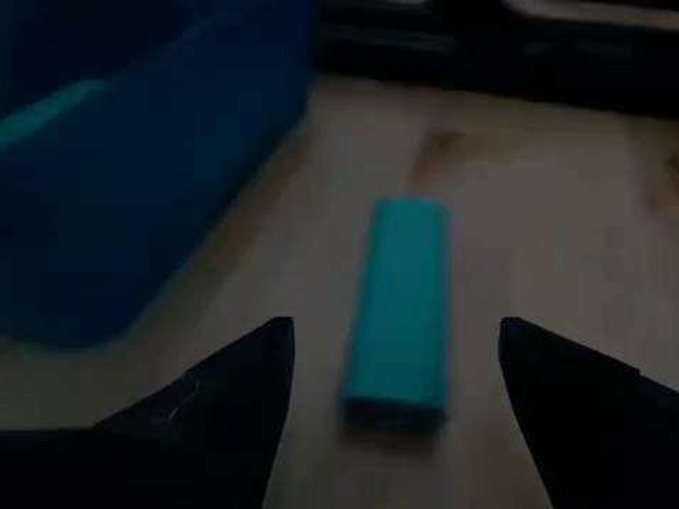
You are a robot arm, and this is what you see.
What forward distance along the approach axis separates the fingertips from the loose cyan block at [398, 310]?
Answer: 1.7 cm.
